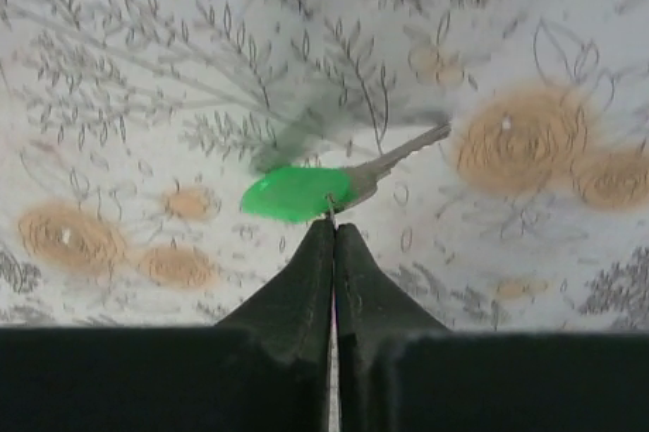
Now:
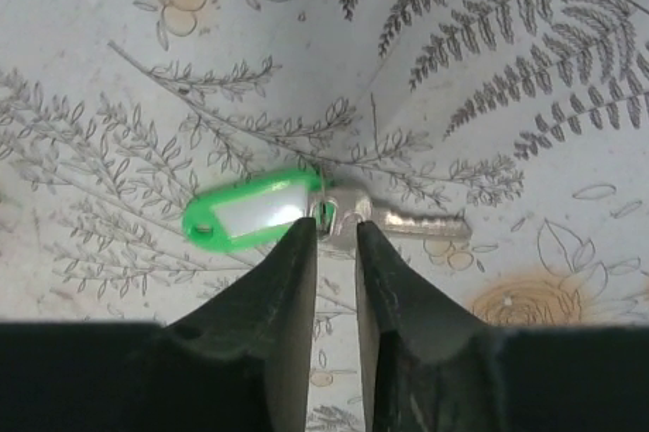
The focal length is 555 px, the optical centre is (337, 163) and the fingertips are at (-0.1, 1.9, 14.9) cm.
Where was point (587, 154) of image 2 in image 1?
out of view
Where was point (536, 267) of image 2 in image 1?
[534, 81]
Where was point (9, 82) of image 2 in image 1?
out of view
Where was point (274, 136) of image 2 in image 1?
out of view
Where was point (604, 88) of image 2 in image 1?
out of view
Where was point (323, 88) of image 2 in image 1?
out of view
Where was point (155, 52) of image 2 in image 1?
out of view
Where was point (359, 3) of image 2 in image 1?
out of view
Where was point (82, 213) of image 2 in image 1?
[44, 51]
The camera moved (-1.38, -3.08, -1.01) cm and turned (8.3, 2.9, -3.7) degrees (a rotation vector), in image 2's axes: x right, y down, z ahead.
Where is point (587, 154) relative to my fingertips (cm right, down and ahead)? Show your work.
In image 1: out of view, so can't triangulate
Depth by eye ~ 15.8 cm
Right of the camera = (x - centre x) * depth / focal length = (587 - 337) * 15.8 / 555 = 7.1 cm
Down from the camera = (y - centre y) * depth / focal length = (154 - 163) * 15.8 / 555 = -0.3 cm
Offset = (right, down, depth) - fingertips = (7.1, -0.3, 15.8) - (-0.1, 1.9, 14.9) = (7.2, -2.2, 0.9) cm
Is that point where the fingertips would close? no
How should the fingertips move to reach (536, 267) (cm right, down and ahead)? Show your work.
In image 1: (534, 81)
Lens distortion: small
Without the rotation = (534, 81) rotated by (-8.3, -2.9, 3.7) degrees = (503, 174)
Disparity in y = 174 - 267 = -93 px
Pixels from centre = 174 - 163 = 11 px
Depth = (focal length * move down - pixels from centre * move ahead) / disparity = (555 * (-3.08) - 11 * (-1.01)) / (-93) = (-1709.4 - (-11.11)) / (-93) = -1698.29 / (-93) = 18.3 cm
Right of the camera = (x - centre x) * depth / focal length = (536 - 337) * 18.3 / 555 = 6.6 cm
Down from the camera = (y - centre y) * depth / focal length = (267 - 163) * 18.3 / 555 = 3.4 cm
Offset = (right, down, depth) - fingertips = (6.6, 3.4, 18.3) - (-0.1, 1.9, 14.9) = (6.7, 1.5, 3.4) cm
Is that point where the fingertips would close? no
